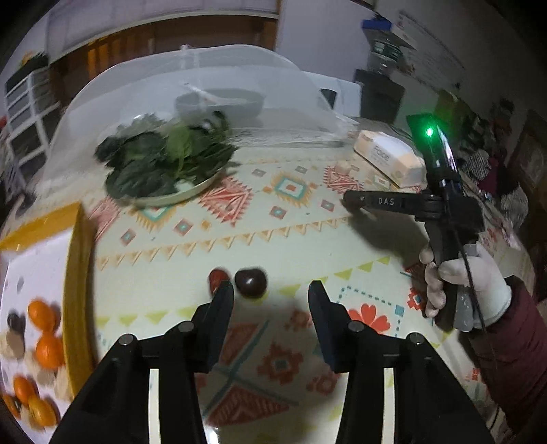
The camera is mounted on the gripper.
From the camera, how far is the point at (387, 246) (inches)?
9.2 inches.
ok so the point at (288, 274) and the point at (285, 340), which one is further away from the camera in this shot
The point at (288, 274).
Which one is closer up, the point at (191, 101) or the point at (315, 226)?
The point at (315, 226).
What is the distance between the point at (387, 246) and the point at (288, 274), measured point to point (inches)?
5.3 inches.
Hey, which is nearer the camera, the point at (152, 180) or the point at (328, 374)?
The point at (328, 374).
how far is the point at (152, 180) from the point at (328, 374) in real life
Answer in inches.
10.5 inches.
